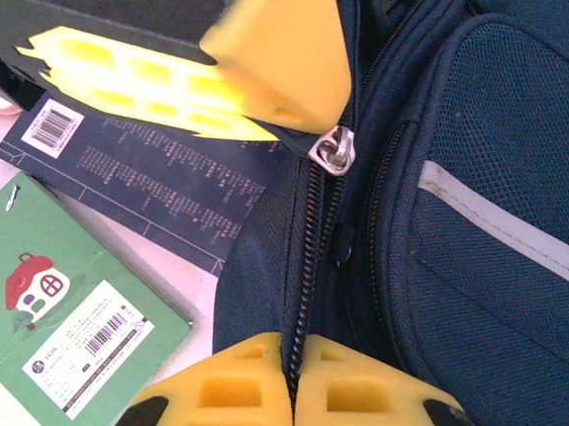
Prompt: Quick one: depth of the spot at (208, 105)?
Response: Approx. 8 cm

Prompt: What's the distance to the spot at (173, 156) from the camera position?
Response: Approx. 25 cm

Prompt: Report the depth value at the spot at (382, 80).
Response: Approx. 13 cm

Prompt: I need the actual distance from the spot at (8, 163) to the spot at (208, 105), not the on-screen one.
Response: Approx. 25 cm

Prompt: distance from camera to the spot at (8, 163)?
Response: Approx. 26 cm

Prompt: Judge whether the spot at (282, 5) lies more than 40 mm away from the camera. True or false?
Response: True

